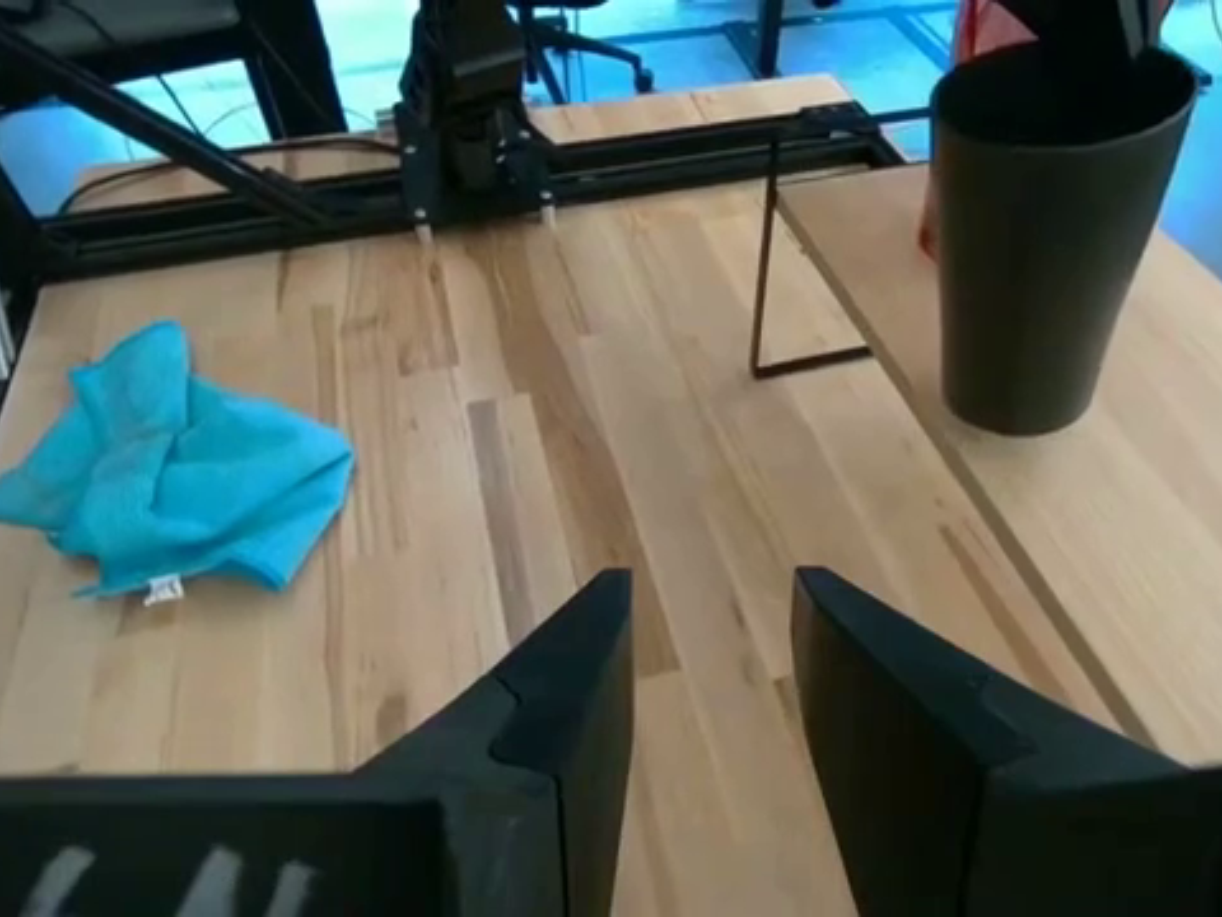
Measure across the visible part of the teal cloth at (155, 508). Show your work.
Real size ≈ 14.0 cm
Edges: (99, 594), (233, 392)
Size in pixels = √((233 − 99)² + (594 − 392)²) = 242 px
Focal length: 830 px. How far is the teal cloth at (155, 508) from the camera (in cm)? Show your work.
Depth = focal length × real size ÷ size in pixels = 830 × 14.0 ÷ 242 = 48.0 cm
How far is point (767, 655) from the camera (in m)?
0.456
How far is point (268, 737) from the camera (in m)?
0.423
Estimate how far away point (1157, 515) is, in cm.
33.3
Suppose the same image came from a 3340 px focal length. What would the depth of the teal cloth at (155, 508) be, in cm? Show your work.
Depth = focal length × real size ÷ size in pixels = 3340 × 14.0 ÷ 242 = 193.2 cm
